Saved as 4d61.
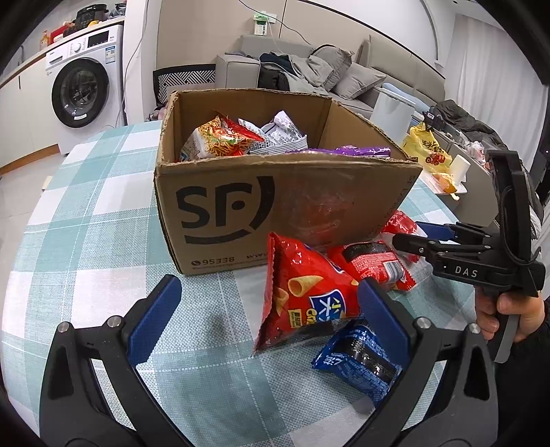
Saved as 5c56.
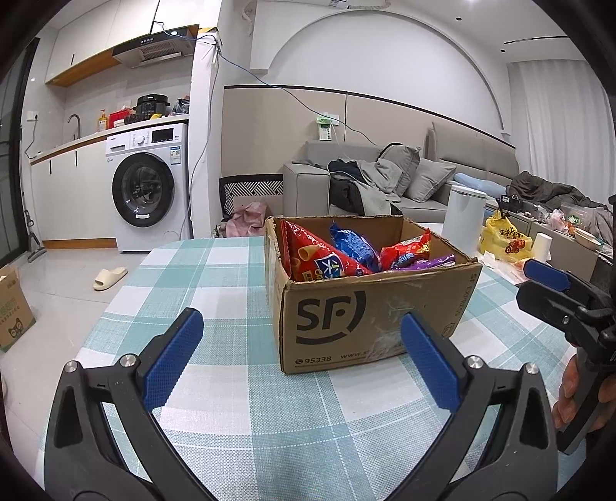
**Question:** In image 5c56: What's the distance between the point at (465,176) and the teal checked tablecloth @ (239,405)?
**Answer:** 278 cm

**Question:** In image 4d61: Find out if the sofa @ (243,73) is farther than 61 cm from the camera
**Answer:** yes

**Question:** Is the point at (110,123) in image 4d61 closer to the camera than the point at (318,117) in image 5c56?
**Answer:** yes

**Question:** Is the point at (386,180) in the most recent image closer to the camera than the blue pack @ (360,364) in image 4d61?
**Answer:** no

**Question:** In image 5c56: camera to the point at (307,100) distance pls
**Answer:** 192 cm

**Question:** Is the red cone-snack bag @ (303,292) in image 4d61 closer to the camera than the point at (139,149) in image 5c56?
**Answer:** yes

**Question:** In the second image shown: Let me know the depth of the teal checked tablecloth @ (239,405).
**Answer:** 17 cm

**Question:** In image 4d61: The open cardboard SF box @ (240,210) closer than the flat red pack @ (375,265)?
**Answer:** yes

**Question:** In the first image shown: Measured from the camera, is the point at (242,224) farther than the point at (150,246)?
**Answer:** no

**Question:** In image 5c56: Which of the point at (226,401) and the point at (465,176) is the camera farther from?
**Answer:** the point at (465,176)

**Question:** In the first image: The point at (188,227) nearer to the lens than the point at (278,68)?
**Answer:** yes

